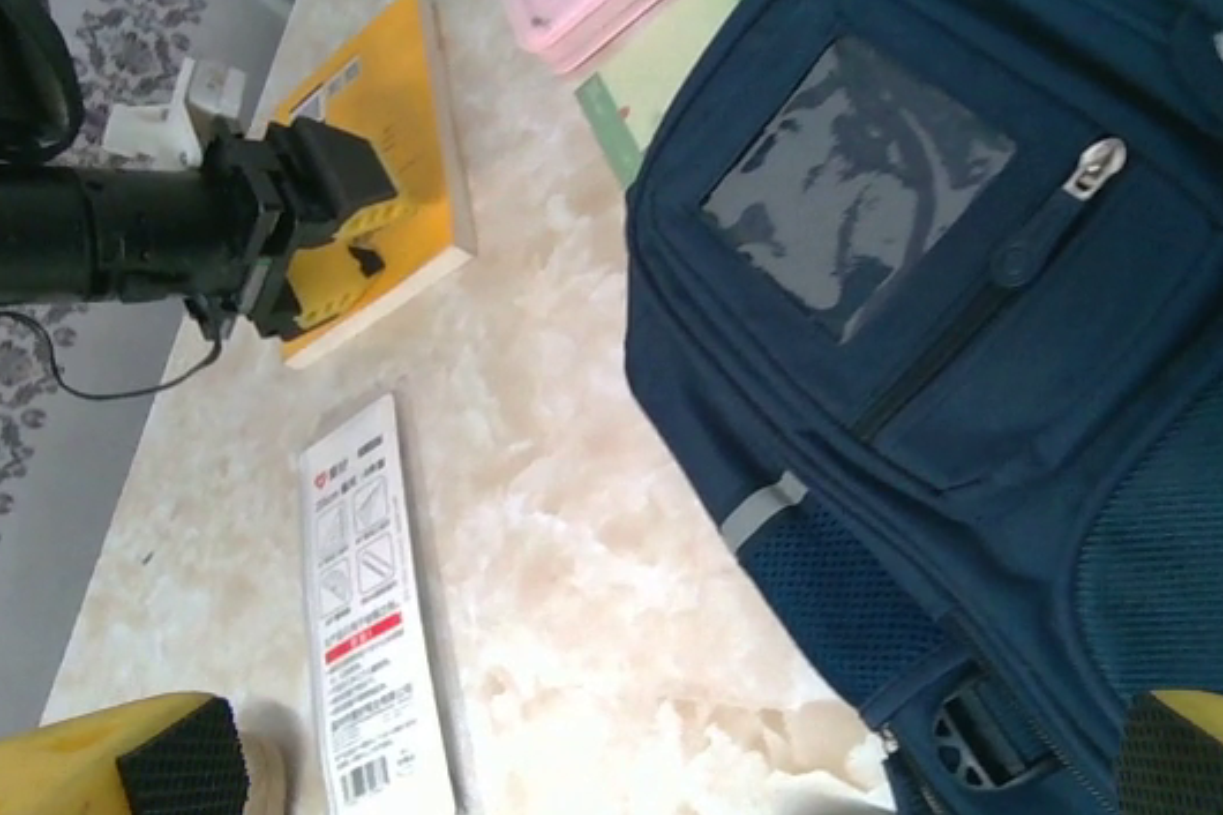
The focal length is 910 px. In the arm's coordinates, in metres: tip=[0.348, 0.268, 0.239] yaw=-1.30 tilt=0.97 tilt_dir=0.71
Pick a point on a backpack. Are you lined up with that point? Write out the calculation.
Backpack: at (1023, 234)
Spot straight below the gripper: (1049, 755)
Gap right in the image ≈ 0.021 m (measured parallel to the ground, though from here the point appears left of the landing spot)
Gap up in the image ≈ 0.133 m
Image right, in the arm's axes = (cos(yaw), sin(yaw)) = (cos(-1.30), sin(-1.30)) = (0.267, -0.964)
Image up, in the arm's axes = (-sin(yaw), cos(yaw)) = (0.964, 0.267)
Move = gap right · image right + gap up · image up = 0.021 · (0.267, -0.964) + 0.133 · (0.964, 0.267) = (0.134, 0.015) m
Goal = tip + move = (0.348, 0.268) + (0.134, 0.015) = (0.482, 0.283) m
Distance to move = √(0.134² + 0.015²) = 0.135 m
Lined up (within 0.02 m)? 0.135 ≥ 0.02, so no
